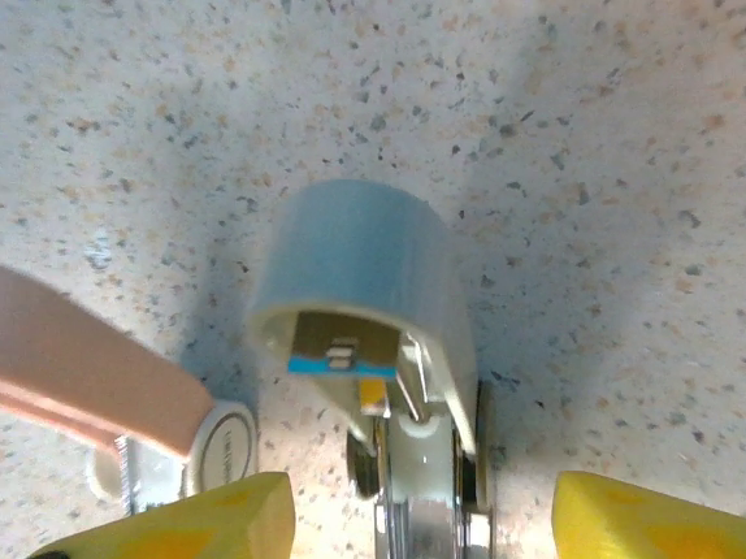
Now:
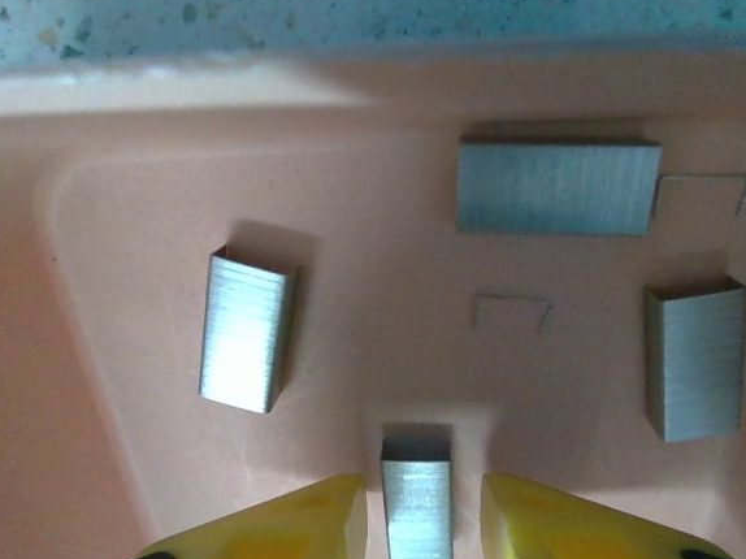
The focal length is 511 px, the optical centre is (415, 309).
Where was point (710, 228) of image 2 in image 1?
out of view
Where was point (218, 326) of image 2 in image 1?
out of view
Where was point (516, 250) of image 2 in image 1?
out of view
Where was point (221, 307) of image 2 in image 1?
out of view
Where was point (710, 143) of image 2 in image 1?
out of view
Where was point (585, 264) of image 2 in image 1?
out of view
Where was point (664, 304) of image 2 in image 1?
out of view
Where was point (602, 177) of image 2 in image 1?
out of view
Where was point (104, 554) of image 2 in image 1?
out of view
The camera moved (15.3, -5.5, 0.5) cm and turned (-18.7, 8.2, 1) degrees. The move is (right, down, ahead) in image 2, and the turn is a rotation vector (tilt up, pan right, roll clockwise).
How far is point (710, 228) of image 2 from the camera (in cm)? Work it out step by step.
Same point in image 1: out of view, so can't triangulate
Depth ≈ 7.2 cm
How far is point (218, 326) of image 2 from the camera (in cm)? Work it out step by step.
Same point in image 1: out of view, so can't triangulate
Depth ≈ 8.0 cm
